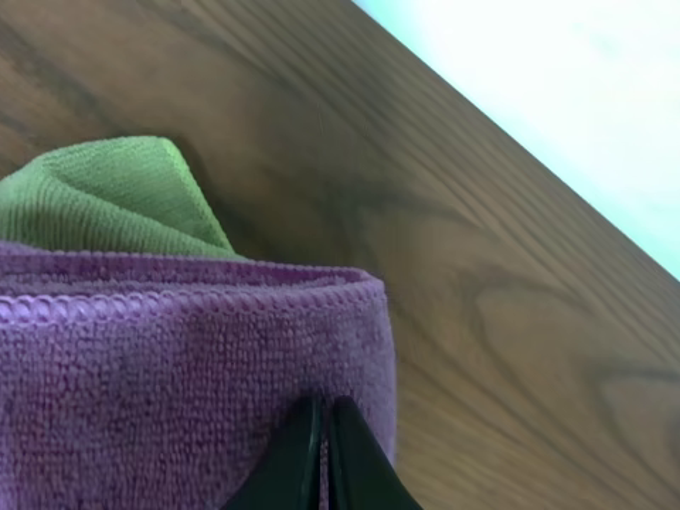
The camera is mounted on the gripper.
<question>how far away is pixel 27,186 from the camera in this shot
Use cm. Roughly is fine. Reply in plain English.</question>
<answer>In camera coordinates, pixel 27,186 has a depth of 14 cm.</answer>
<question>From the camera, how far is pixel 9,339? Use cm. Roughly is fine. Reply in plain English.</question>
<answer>Along the camera's viewing axis, pixel 9,339 is 7 cm out.</answer>
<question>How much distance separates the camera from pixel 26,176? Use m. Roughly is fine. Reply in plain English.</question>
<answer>From where the picture was taken, pixel 26,176 is about 0.14 m away.</answer>
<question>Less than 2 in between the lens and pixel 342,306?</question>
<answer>no</answer>
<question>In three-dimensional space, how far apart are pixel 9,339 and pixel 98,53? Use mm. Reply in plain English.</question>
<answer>distance from pixel 9,339 to pixel 98,53 is roughly 146 mm</answer>
